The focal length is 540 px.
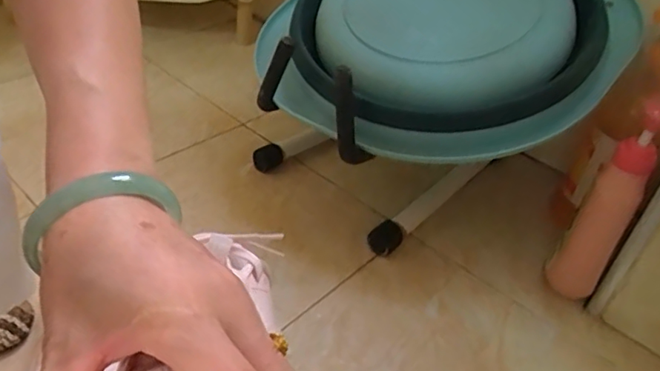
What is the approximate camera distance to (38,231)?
226 millimetres

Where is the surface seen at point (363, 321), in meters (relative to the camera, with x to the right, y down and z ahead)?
(0.032, 0.134, 0.544)

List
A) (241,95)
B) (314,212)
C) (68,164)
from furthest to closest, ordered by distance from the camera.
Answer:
(241,95), (314,212), (68,164)

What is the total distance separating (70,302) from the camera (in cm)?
20.1

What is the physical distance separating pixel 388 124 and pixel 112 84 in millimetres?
313

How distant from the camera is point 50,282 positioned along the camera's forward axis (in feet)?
0.685

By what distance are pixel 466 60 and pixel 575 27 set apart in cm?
12.6

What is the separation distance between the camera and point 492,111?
0.509m

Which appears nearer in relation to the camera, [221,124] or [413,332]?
[413,332]

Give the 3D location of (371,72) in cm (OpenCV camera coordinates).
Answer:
(4.2, -11.7, 55.2)

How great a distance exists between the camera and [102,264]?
20.0cm

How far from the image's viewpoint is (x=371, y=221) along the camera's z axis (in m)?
0.663

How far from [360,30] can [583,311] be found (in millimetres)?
381

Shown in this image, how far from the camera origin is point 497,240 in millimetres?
677

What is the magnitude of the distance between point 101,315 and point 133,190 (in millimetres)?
59

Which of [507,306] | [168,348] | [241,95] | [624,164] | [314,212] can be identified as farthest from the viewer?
[241,95]

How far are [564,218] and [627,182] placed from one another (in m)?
0.145

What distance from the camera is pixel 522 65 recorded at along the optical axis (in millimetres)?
524

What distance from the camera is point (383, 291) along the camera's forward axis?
1.903ft

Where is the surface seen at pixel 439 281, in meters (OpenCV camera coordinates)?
(0.121, 0.106, 0.609)

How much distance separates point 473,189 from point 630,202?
238 millimetres

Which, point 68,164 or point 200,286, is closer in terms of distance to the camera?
point 200,286

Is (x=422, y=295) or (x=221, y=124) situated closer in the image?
(x=422, y=295)
